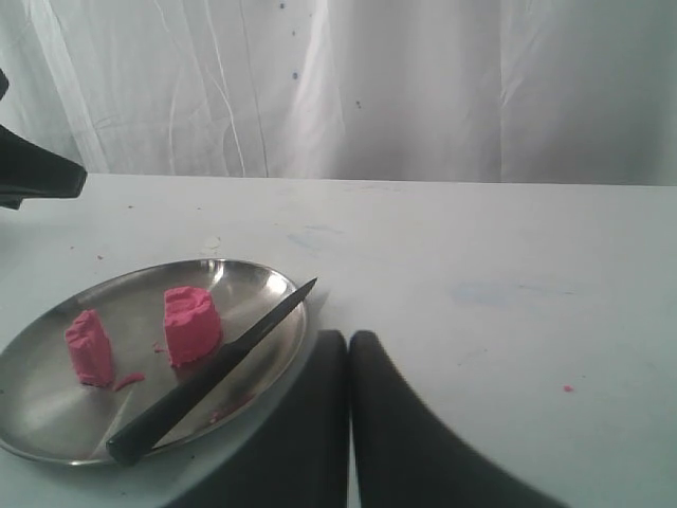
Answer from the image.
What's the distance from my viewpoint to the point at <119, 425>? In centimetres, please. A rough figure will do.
Roughly 37 cm.
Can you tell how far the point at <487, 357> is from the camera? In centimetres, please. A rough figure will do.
Looks like 41 cm.
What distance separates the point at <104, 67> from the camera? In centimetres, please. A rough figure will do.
98 cm, roughly.
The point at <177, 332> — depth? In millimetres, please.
That's 417 mm.
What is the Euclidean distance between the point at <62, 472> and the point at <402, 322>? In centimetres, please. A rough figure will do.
roughly 27 cm
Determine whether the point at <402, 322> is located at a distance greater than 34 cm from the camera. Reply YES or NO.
YES
